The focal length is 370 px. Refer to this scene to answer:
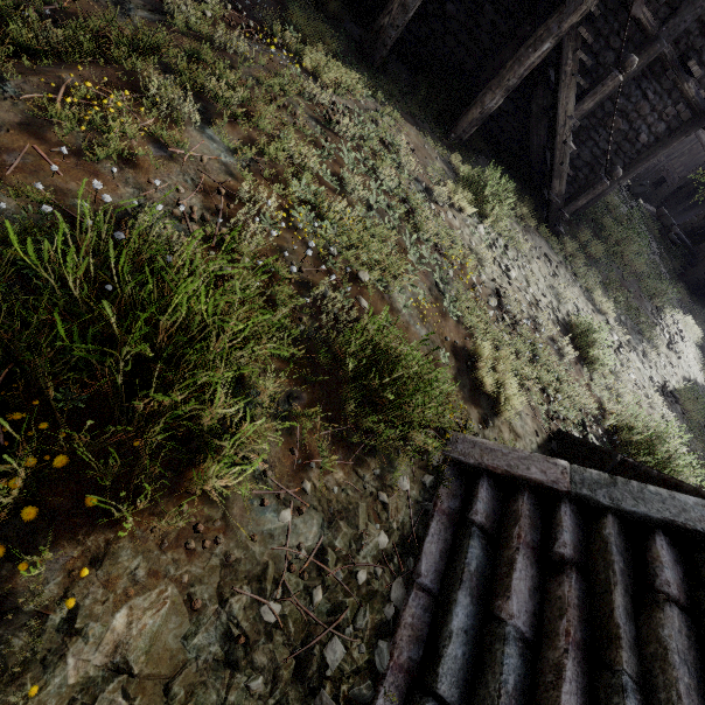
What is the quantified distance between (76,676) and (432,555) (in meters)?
2.21

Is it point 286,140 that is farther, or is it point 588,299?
point 588,299

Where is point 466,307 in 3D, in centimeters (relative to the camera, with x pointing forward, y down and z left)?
(514, -62, -157)

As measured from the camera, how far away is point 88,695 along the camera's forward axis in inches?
61.5

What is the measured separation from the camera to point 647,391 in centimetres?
855

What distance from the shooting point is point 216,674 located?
6.03ft

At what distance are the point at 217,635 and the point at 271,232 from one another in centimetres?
283

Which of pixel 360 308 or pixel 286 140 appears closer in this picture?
pixel 360 308

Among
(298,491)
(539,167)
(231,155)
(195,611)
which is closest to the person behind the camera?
(195,611)

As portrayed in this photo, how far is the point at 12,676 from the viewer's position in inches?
57.7

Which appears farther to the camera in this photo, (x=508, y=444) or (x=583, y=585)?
(x=508, y=444)

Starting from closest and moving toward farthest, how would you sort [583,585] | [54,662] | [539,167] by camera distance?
[54,662]
[583,585]
[539,167]

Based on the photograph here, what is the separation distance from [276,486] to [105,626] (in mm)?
1035

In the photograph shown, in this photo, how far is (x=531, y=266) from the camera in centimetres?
767

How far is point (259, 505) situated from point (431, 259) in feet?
12.8

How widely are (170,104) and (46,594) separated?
3.79 metres

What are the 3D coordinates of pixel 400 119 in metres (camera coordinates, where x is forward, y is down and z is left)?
(6.72, -4.20, -0.88)

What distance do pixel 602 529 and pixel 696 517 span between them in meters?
0.68

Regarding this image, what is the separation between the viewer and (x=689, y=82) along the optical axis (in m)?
8.75

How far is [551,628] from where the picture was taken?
2.47 meters

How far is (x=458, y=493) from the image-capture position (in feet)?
11.0

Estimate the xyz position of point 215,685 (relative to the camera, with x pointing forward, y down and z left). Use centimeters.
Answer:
(182, 162, 66)

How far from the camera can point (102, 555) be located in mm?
1781
